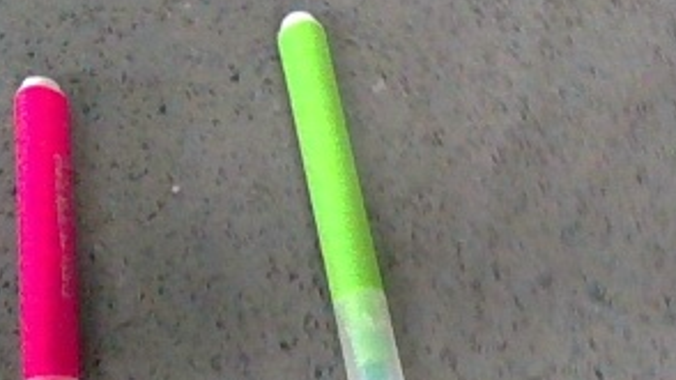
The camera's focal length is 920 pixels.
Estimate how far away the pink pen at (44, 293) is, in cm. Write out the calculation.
True size ≈ 1.6 cm
Edges: (20, 294), (80, 292)
Size in the image = √((80 - 20)² + (294 - 292)²) = 60 px
Distance = focal length · true size / size in the image = 920 · 1.6 / 60 = 24.5 cm
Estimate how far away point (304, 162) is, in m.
0.275
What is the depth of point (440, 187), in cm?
28.0
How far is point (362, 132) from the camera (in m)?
0.287
